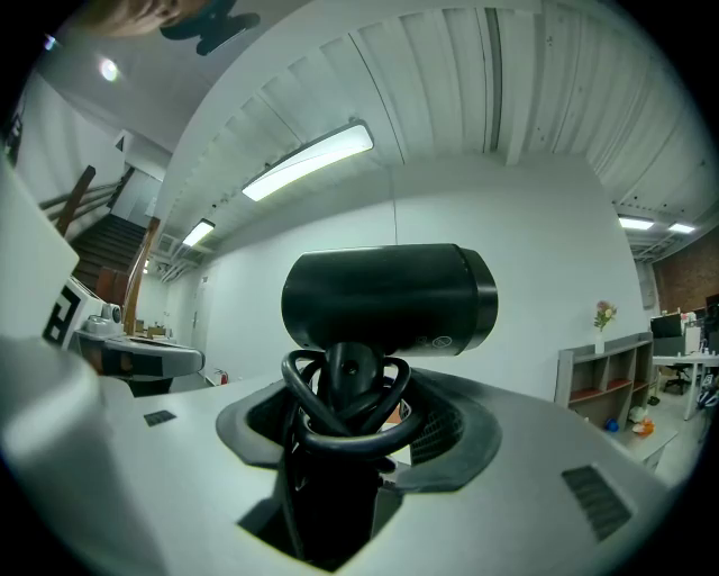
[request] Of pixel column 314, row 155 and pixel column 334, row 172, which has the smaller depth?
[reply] That would be pixel column 314, row 155.
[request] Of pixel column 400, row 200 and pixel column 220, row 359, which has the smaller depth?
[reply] That would be pixel column 400, row 200.
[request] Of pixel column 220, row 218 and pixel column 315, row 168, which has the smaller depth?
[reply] That would be pixel column 315, row 168.
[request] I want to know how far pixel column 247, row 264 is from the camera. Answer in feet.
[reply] It's about 6.5ft away.
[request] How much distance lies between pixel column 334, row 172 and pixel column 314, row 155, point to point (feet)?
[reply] roughly 1.8ft
